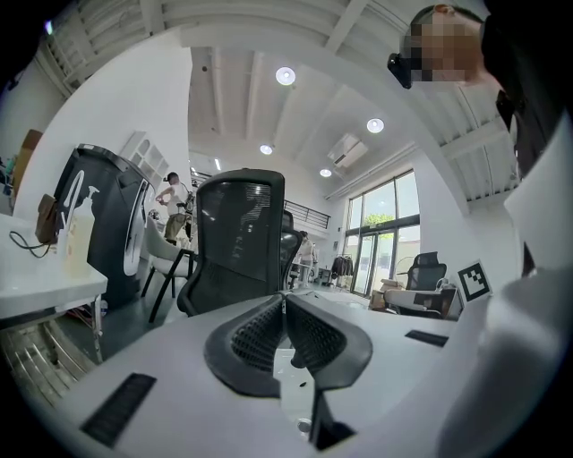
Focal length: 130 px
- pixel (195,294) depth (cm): 50
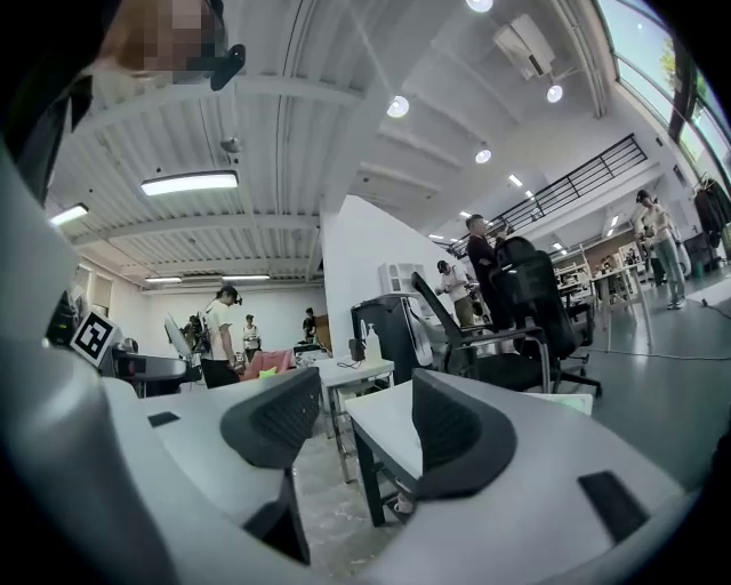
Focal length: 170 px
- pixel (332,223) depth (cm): 231
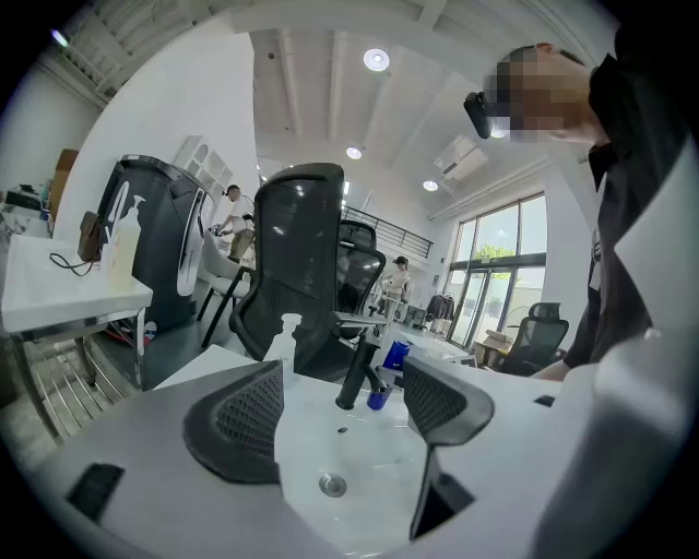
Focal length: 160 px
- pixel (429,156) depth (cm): 440
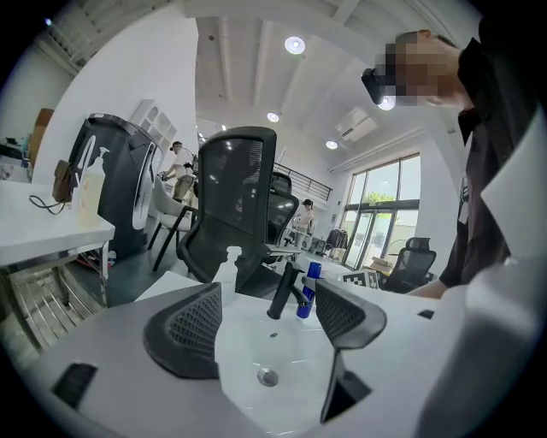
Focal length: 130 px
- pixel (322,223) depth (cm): 669
